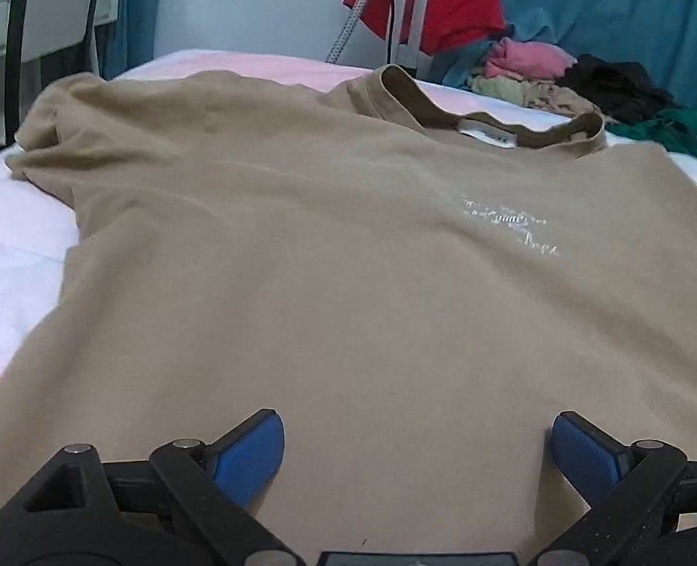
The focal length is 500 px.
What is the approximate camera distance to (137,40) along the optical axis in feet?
4.896

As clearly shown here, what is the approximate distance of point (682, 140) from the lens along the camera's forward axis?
0.985 meters

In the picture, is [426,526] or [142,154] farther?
[142,154]

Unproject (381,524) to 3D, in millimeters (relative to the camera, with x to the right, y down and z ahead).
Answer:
(8, 69, 132)

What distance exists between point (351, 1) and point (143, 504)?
4.517 feet

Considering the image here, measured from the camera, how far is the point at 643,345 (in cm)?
19.5

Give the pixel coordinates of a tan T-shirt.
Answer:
(361,247)

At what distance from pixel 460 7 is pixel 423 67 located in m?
0.218

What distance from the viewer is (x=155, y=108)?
1.076ft

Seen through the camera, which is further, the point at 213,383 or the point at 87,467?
the point at 213,383

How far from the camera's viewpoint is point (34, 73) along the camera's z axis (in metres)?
1.375

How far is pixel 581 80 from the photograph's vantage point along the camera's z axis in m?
1.130

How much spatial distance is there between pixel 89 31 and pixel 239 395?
140.0 centimetres

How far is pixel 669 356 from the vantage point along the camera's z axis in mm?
189

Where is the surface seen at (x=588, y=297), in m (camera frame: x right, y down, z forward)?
(0.110, 0.007, 0.212)

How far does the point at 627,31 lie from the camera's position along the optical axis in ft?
4.115

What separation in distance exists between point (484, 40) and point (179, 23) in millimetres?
1028

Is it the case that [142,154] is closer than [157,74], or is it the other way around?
[142,154]
